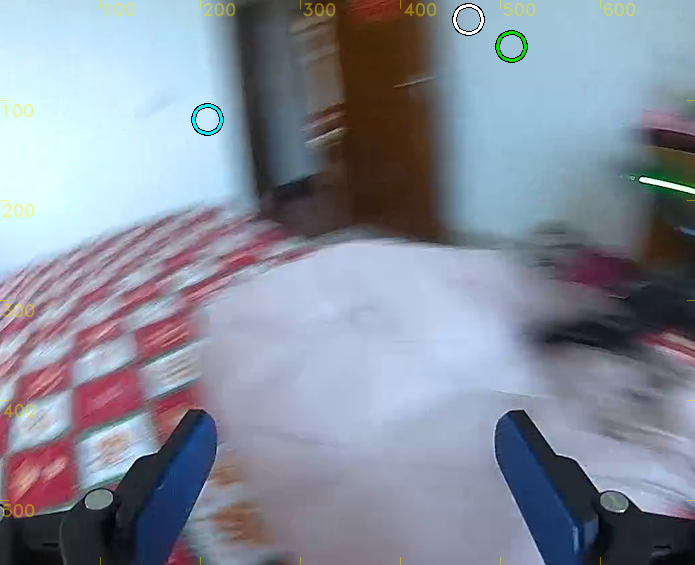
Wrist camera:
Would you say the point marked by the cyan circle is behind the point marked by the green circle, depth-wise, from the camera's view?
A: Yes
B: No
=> A
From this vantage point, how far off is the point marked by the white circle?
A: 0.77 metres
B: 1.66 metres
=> B
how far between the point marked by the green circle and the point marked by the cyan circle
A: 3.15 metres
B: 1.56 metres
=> B
